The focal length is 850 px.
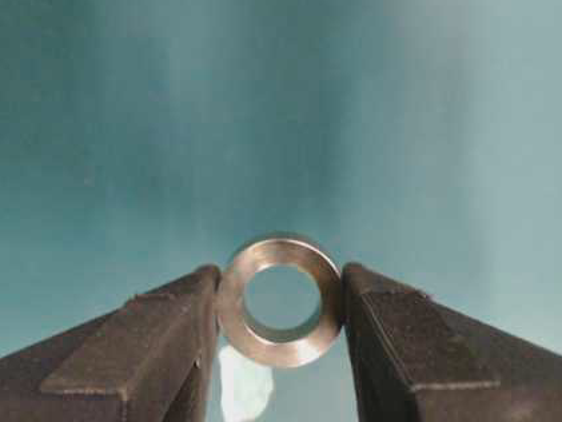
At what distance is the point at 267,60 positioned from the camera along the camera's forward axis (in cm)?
17.6

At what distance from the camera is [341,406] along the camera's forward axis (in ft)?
0.59

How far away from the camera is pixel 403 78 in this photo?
17.7 centimetres

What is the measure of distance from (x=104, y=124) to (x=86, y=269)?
0.03 m

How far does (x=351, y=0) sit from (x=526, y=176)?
5.2cm

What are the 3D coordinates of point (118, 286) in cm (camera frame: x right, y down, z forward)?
(-3.4, 1.6, 18.0)

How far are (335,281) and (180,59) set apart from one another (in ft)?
0.19

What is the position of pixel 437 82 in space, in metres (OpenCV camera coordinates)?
(0.032, -0.027, 0.177)

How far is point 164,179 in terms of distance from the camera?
178 mm

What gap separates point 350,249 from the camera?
0.18 meters

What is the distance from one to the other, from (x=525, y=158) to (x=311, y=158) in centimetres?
4.5

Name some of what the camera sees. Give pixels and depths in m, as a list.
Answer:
- washer (281, 353): 0.159 m

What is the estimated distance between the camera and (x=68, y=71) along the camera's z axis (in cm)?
17.6

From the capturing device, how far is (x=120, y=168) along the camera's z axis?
0.18 meters

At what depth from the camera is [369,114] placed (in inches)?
6.97
